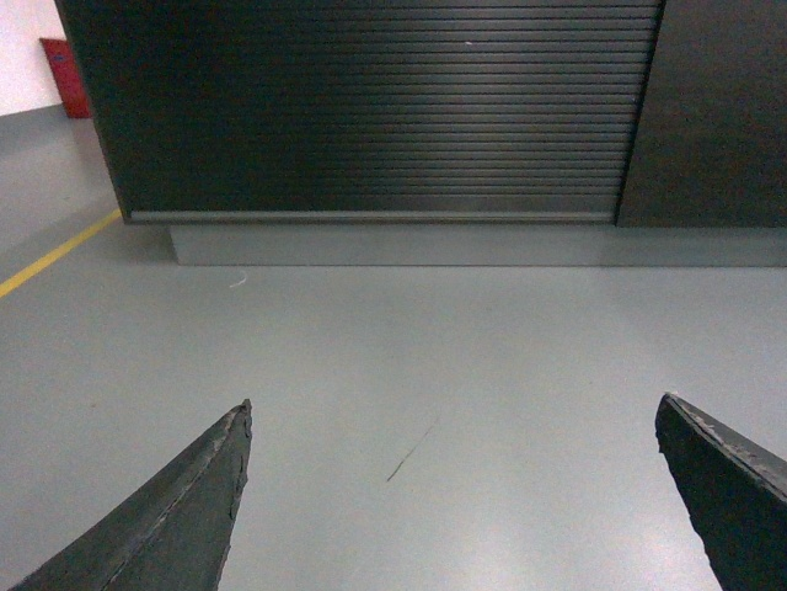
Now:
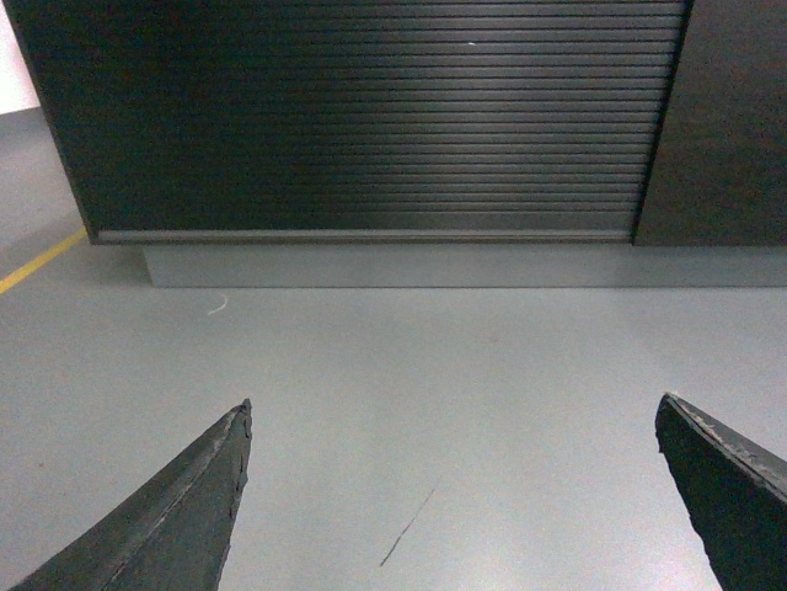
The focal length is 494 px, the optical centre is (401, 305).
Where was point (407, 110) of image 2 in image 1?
[409, 101]
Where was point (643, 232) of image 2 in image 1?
[625, 214]
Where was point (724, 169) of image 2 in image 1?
[698, 156]
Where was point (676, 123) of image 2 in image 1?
[653, 114]
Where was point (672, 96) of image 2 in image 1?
[648, 89]
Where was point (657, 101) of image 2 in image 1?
[635, 94]
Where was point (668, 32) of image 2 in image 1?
[643, 33]
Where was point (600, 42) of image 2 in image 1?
[583, 41]
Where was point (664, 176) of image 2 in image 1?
[643, 163]
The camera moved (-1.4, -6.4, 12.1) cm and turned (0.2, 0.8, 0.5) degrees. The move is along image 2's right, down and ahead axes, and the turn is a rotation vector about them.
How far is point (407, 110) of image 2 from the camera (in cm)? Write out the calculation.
Match in image 1: (409, 101)
Lens distortion: small
With the camera's turn undone = (409, 101) rotated by (-0.2, -0.8, -0.5) degrees = (400, 103)
Disparity in x = 400 - 407 = -7 px, too small to triangulate
Depth: about 106.2 cm
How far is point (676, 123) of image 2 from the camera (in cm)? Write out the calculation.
Match in image 1: (653, 114)
Lens distortion: small
With the camera's turn undone = (653, 114) rotated by (-0.2, -0.8, -0.5) degrees = (642, 115)
Disparity in x = 642 - 676 = -34 px
Pixels from centre = 642 - 401 = 241 px
Depth = (focal length * move right - pixels from centre * move ahead) / disparity = (494 * (-1.4) - 241 * 12.1) / (-34) = (-691.6 - 2916.1) / (-34) = -3607.7 / (-34) = 106.1 cm
